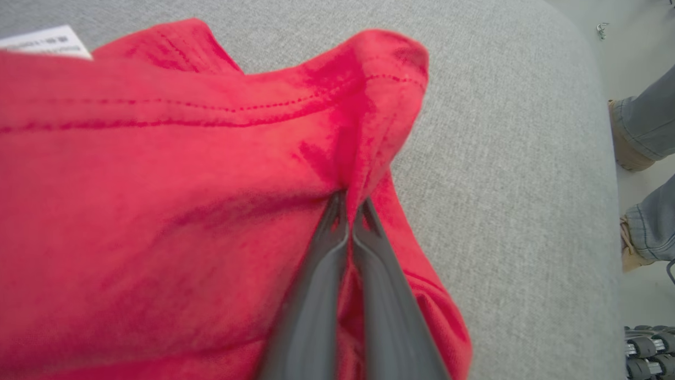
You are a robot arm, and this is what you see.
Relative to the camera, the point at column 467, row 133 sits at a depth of 5.4 in.
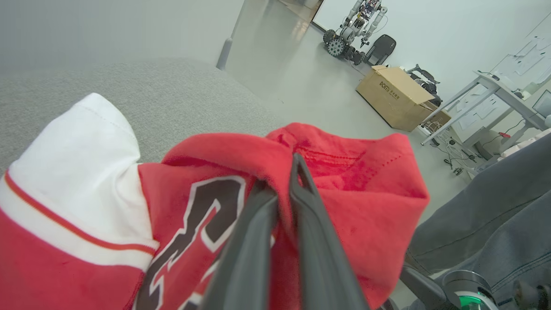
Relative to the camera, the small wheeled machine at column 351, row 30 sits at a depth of 115.3 in.
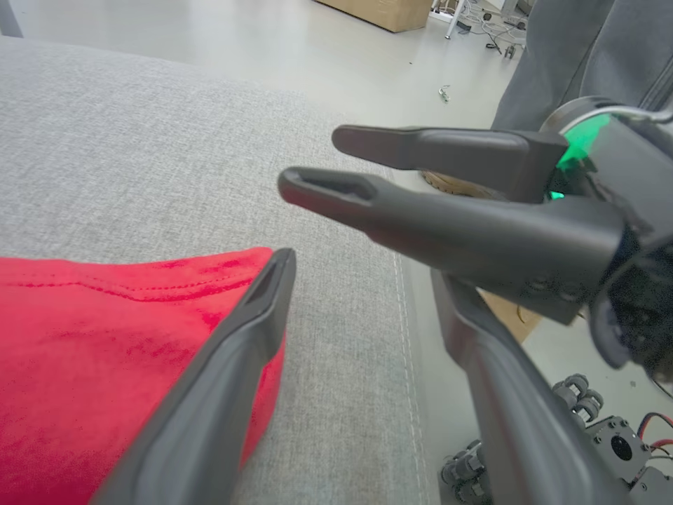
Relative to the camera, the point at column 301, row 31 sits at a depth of 62.0 in.
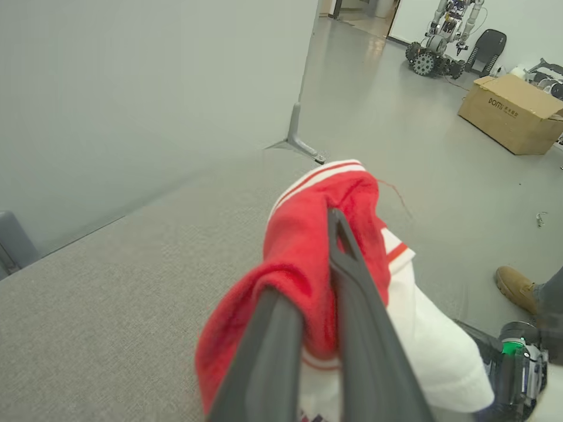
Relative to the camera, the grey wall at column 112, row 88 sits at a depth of 24.0 in.
